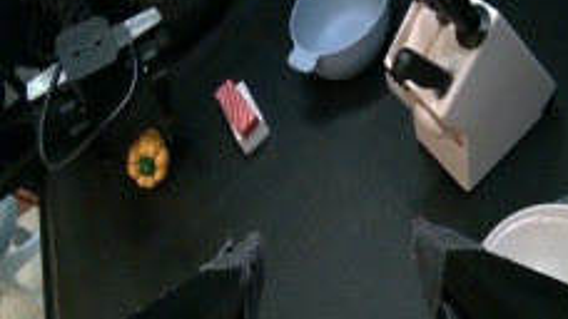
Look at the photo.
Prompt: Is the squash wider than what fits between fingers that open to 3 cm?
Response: Yes

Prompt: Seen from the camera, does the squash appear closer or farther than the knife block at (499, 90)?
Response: Farther

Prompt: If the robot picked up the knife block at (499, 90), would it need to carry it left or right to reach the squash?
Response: Left

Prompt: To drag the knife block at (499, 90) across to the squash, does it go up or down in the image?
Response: Down

